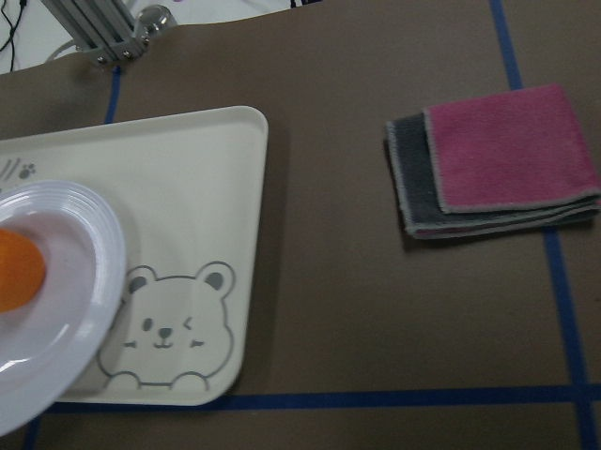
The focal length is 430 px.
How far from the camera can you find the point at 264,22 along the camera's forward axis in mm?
425

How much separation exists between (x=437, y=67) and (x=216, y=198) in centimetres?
21.8

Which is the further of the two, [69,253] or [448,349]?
[69,253]

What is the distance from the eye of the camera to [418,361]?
29.1 centimetres

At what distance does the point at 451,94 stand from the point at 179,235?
253mm

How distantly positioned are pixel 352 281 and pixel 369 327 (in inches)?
1.43

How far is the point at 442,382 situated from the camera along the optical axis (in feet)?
0.93

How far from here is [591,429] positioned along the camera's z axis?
0.840 feet

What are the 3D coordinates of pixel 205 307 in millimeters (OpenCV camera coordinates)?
(-72, 64, 326)

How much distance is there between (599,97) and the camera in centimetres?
33.1

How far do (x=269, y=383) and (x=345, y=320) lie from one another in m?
0.07

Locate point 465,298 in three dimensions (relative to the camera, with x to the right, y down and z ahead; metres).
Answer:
(0.115, 0.053, 0.304)

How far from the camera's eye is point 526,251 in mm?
304

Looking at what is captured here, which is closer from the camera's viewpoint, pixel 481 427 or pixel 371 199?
pixel 481 427

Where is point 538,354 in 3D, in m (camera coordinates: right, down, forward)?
(0.153, 0.085, 0.278)

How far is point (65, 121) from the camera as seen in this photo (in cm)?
42.9

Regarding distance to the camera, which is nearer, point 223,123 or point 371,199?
point 371,199

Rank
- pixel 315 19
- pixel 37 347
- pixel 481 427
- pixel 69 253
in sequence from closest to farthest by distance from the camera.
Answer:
pixel 481 427, pixel 37 347, pixel 69 253, pixel 315 19

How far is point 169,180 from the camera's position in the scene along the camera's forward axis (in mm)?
374

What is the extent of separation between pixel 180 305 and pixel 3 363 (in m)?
0.14

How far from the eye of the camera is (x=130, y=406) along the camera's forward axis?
0.31 m

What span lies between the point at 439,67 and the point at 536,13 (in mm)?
97

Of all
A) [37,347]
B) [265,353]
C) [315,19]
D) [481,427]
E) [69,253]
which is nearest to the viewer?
[481,427]
